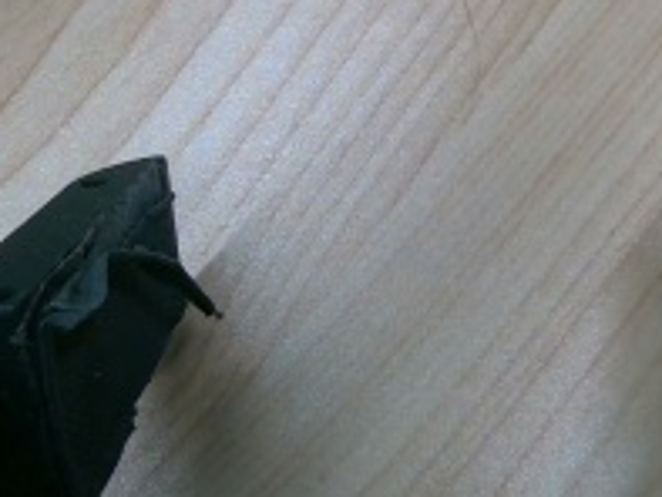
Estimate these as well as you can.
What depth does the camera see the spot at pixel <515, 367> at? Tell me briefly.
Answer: 9.7cm.
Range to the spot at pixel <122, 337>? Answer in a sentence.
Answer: The spot at pixel <122, 337> sits about 7.8cm away.
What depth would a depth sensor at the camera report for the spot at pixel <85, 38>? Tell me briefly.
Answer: 12.5cm.
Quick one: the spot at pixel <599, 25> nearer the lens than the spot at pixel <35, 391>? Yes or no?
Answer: no
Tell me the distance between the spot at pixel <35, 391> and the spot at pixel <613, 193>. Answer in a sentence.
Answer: The distance is about 8.1cm.
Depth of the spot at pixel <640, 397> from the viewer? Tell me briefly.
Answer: Close to 9.4cm.
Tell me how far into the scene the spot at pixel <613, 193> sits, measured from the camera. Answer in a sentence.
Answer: I'd estimate 10.5cm.
